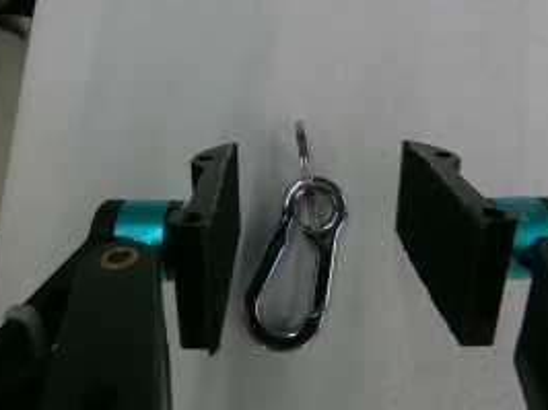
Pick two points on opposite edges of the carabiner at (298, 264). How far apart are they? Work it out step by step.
True span ~ 5.0 cm
Edge pixels: (270, 349), (326, 181)
Span in the image = sqrt((326 - 270)**2 + (349 - 181)**2) = 177 px
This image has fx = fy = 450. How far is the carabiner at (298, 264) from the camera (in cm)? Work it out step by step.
Distance = focal length * true span / span in the image = 450 * 5.0 / 177 = 12.7 cm
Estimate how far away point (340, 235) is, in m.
0.132
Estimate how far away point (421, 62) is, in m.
0.142
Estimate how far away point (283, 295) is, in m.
0.129
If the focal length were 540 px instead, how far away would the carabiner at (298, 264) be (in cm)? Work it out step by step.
Distance = focal length * true span / span in the image = 540 * 5.0 / 177 = 15.3 cm
